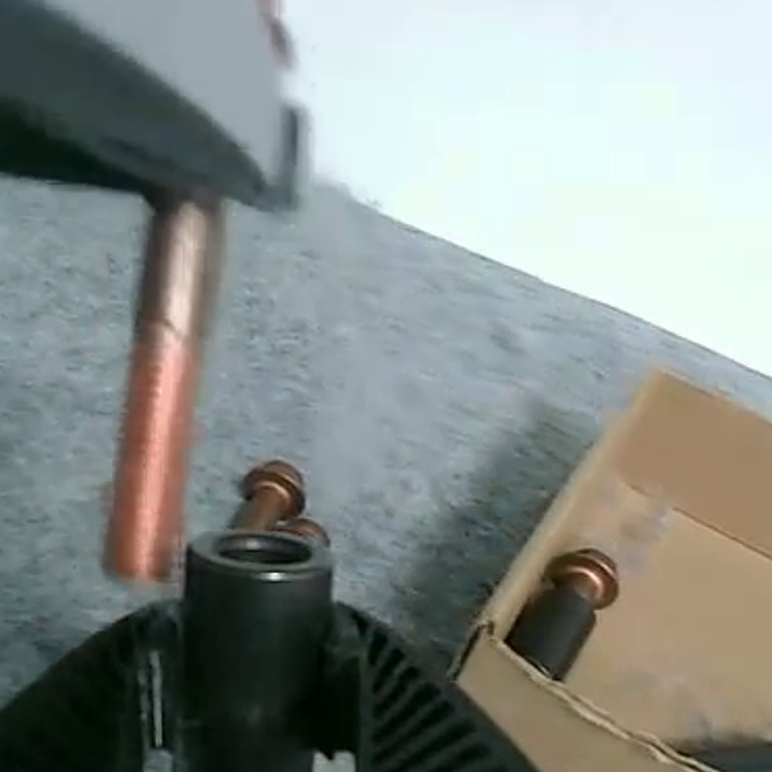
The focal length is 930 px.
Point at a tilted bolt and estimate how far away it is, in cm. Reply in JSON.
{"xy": [164, 387], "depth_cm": 10.9}
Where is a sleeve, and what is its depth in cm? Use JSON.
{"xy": [247, 681], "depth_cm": 11.2}
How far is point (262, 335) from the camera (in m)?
0.38
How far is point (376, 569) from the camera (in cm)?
28.9
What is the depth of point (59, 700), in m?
0.10
